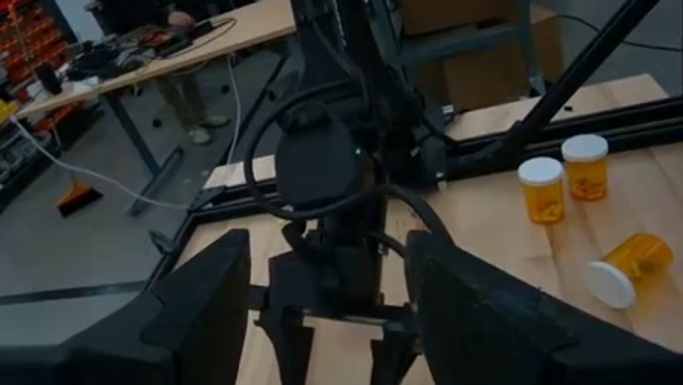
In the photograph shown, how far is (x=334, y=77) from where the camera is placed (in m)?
0.430

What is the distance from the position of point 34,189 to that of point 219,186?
3547 mm

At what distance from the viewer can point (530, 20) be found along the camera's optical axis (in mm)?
2209

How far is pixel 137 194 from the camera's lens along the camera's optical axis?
9.774ft

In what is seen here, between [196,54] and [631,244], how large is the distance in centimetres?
202.5

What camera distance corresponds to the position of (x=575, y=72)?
61.0 centimetres

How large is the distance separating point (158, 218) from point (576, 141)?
246.1 centimetres

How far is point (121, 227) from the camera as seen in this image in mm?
2736

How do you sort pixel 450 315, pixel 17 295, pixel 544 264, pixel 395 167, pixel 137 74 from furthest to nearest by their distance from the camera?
pixel 17 295, pixel 137 74, pixel 395 167, pixel 544 264, pixel 450 315

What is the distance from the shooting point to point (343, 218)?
383 millimetres

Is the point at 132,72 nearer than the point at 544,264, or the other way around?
the point at 544,264

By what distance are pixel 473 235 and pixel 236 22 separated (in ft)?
7.096

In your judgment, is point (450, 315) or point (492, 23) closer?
point (450, 315)

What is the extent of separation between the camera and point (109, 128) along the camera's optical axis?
4287 millimetres

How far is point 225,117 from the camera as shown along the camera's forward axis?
11.274ft

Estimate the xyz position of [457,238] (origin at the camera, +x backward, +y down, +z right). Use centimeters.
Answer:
(-62.6, 5.5, 13.9)

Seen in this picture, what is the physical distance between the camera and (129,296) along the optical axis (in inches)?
86.10

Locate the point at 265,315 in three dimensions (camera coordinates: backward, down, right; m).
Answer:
(-0.403, 0.099, -0.063)

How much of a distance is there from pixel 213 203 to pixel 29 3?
4.210 meters

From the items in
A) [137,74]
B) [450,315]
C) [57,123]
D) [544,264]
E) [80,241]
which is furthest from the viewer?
[57,123]

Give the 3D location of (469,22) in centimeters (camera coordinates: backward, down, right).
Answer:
(-229.5, -77.8, 57.7)

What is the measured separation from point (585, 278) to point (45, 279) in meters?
2.752

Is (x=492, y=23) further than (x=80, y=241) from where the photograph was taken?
No
